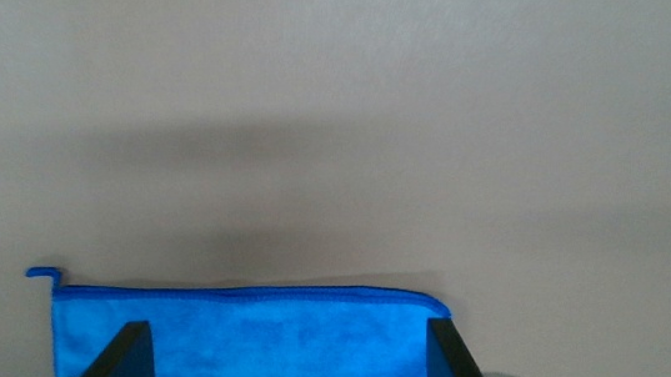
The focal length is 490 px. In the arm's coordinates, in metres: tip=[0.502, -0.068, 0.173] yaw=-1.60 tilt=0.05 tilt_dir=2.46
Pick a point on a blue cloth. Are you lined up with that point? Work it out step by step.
Blue cloth: pixel (256, 365)
Spot straight below the gripper: (311, 199)
Error right in the image: about -0.043 m
Error up in the image: about -0.127 m
Image right, in the arm's axes = (cos(yaw), sin(yaw)) = (cos(-1.60), sin(-1.60)) = (-0.029, -1.000)
Image up, in the arm's axes = (-sin(yaw), cos(yaw)) = (1.000, -0.029)
Move = error right * image right + error up * image up = -0.043 * (-0.029, -1.000) + (-0.127) * (1.000, -0.029) = (-0.126, 0.047) m
Target = tip + move = (0.502, -0.068) + (-0.126, 0.047) = (0.376, -0.021) m
Length of the move = sqrt((-0.126)^2 + 0.047^2) = 0.134 m
Lined up (within 0.02 m)? 0.134 >= 0.02, so no
